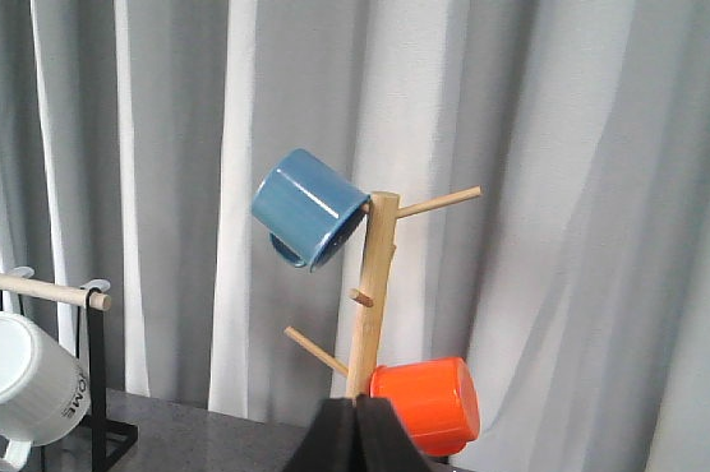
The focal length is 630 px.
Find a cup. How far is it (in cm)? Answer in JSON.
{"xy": [17, 385], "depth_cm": 45.8}
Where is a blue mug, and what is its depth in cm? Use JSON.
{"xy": [309, 209], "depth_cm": 45.1}
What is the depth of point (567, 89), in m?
0.499
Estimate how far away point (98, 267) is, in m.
0.718
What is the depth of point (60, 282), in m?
0.701
